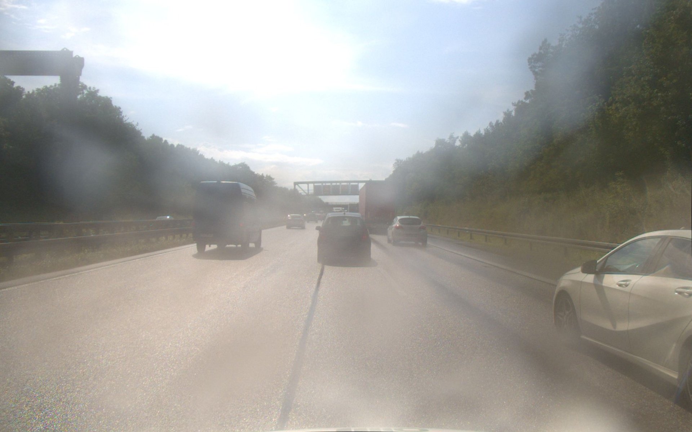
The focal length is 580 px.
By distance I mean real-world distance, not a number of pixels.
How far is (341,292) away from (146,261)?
921cm

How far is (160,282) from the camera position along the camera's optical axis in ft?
41.6

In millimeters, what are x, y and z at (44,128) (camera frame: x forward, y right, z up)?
(67853, -35788, 9315)

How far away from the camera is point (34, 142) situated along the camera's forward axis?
63.6 metres

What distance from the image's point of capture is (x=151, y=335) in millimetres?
7278

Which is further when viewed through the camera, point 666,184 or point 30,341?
point 666,184

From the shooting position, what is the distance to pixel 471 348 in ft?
22.2

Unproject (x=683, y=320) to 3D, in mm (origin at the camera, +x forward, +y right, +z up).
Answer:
(4697, 2675, -834)

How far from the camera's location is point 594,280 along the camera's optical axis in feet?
21.4

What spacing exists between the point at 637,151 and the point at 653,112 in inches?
264

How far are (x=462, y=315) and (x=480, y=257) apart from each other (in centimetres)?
1267

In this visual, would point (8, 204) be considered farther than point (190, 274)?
Yes

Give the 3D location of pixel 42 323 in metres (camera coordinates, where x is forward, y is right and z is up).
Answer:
(8.08, -4.29, -1.47)

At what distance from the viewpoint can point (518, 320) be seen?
28.2ft

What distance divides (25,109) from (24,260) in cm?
5614

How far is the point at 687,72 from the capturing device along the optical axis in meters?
24.2

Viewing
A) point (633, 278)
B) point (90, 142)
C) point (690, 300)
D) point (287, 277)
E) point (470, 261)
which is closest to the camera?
point (690, 300)

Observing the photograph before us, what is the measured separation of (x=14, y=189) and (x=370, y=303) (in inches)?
2492

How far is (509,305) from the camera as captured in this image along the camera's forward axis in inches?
392

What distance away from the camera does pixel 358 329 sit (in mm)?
7764

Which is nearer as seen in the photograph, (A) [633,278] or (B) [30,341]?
(A) [633,278]

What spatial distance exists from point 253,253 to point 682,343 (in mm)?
18774

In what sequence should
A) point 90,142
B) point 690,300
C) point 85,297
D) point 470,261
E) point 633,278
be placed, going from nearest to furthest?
1. point 690,300
2. point 633,278
3. point 85,297
4. point 470,261
5. point 90,142
